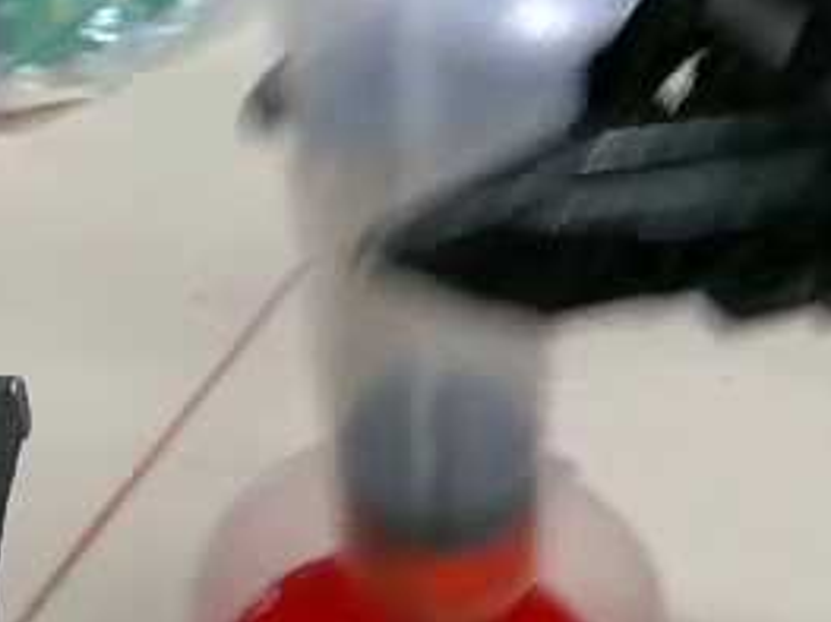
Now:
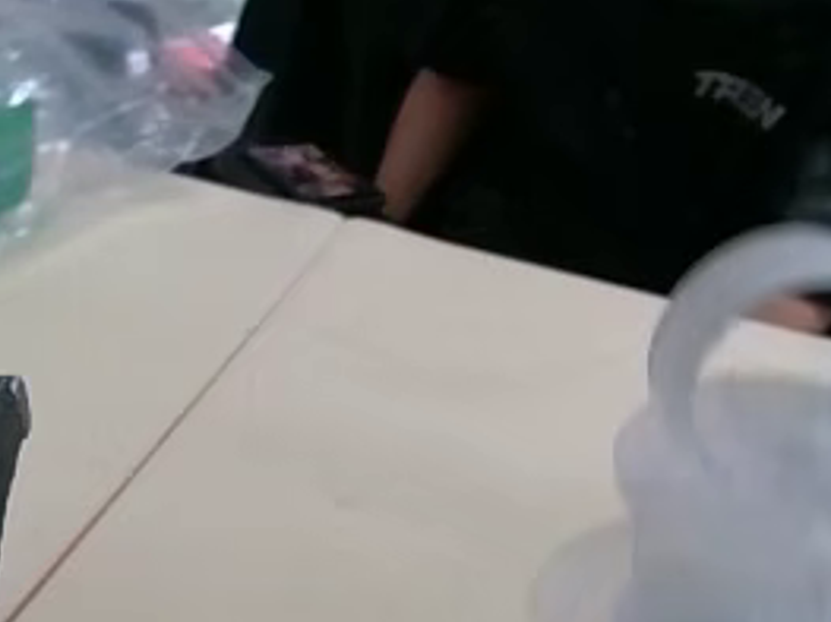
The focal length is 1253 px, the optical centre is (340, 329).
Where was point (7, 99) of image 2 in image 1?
out of view
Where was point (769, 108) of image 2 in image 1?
out of view
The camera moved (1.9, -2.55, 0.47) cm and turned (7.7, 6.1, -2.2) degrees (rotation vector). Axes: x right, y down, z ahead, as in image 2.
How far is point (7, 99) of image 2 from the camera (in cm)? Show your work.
Same point in image 1: out of view, so can't triangulate
Depth ≈ 63.6 cm
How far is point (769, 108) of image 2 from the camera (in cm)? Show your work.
Same point in image 1: out of view, so can't triangulate
Depth ≈ 101.3 cm
